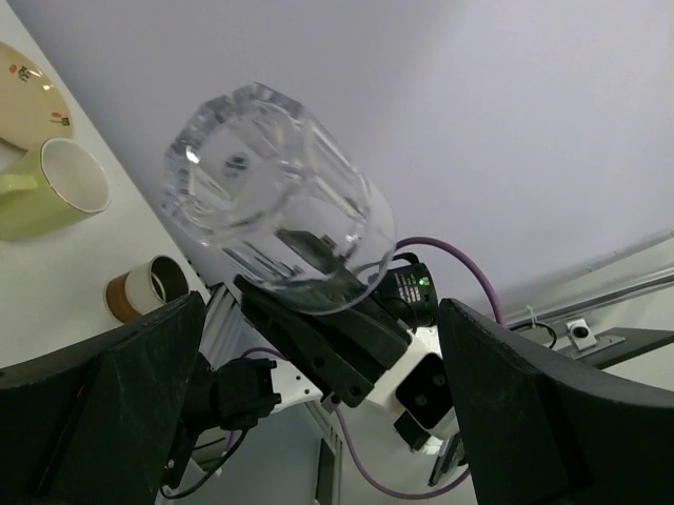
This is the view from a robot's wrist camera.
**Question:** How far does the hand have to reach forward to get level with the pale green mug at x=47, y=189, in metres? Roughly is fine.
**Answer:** Around 0.21 m

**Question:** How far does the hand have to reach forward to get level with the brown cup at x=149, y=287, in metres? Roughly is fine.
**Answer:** Around 0.21 m

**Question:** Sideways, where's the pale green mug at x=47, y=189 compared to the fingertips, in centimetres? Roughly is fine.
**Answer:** Left by 27 cm

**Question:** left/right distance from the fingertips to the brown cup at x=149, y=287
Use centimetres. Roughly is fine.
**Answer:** Left by 23 cm

